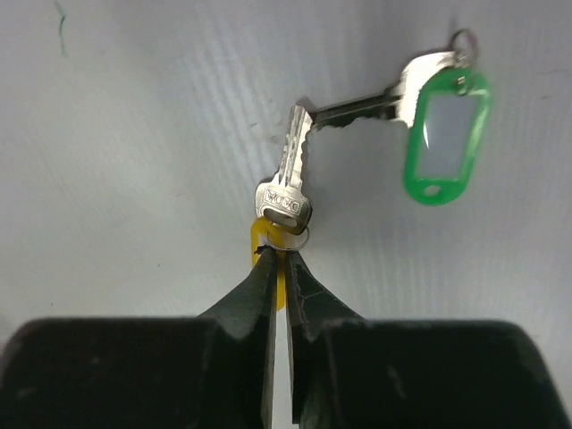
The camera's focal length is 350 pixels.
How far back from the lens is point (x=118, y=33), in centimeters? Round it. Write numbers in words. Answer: Twelve centimetres.
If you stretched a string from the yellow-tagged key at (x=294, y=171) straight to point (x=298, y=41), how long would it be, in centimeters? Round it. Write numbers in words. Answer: Four centimetres.
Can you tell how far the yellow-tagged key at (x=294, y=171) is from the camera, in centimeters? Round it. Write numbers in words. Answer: Thirteen centimetres.
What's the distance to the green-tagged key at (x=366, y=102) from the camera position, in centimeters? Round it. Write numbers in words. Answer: Twelve centimetres.
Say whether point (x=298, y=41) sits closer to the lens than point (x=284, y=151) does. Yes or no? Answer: Yes.
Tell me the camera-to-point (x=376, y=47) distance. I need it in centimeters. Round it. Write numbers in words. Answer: Eleven centimetres.
